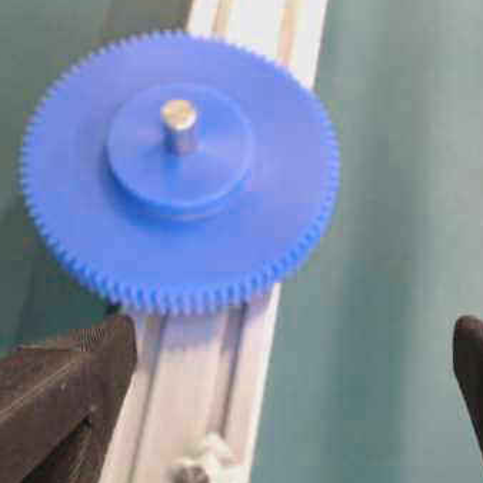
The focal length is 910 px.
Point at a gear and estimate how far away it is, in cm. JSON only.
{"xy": [179, 156], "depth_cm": 33.8}
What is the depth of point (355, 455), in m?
0.35
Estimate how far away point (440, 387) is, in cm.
37.0
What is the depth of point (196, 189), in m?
0.33
